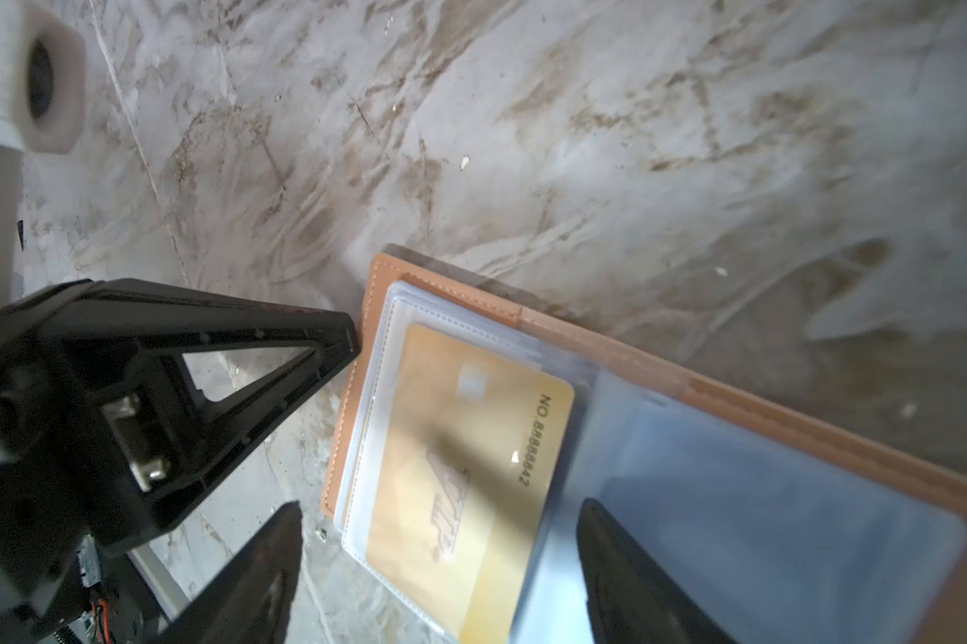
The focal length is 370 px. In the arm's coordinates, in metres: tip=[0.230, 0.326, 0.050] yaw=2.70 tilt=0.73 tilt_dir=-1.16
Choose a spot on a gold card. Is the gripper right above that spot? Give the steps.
Gold card: at (468, 469)
Spot straight below the gripper: (472, 491)
Error right in the image ≈ -0.001 m
Error up in the image ≈ 0.006 m
Image right, in the arm's axes = (cos(yaw), sin(yaw)) = (cos(2.70), sin(2.70)) = (-0.904, 0.427)
Image up, in the arm's axes = (-sin(yaw), cos(yaw)) = (-0.427, -0.904)
Move = error right · image right + error up · image up = -0.001 · (-0.904, 0.427) + 0.006 · (-0.427, -0.904) = (-0.002, -0.006) m
Target = tip + move = (0.230, 0.326) + (-0.002, -0.006) = (0.228, 0.320) m
Length of the move = √((-0.002)² + (-0.006)²) = 0.006 m
Lined up (within 0.02 m)? 0.006 < 0.02, so yes
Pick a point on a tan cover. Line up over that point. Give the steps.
Tan cover: at (722, 394)
Spot straight below the gripper: (472, 491)
Error right in the image ≈ 0.060 m
Error up in the image ≈ 0.032 m
Image right, in the arm's axes = (cos(yaw), sin(yaw)) = (cos(2.70), sin(2.70)) = (-0.904, 0.427)
Image up, in the arm's axes = (-sin(yaw), cos(yaw)) = (-0.427, -0.904)
Move = error right · image right + error up · image up = 0.060 · (-0.904, 0.427) + 0.032 · (-0.427, -0.904) = (-0.068, -0.003) m
Target = tip + move = (0.230, 0.326) + (-0.068, -0.003) = (0.162, 0.323) m
Length of the move = √((-0.068)² + (-0.003)²) = 0.068 m
Lined up before moving (within 0.02 m)? 0.068 ≥ 0.02, so no
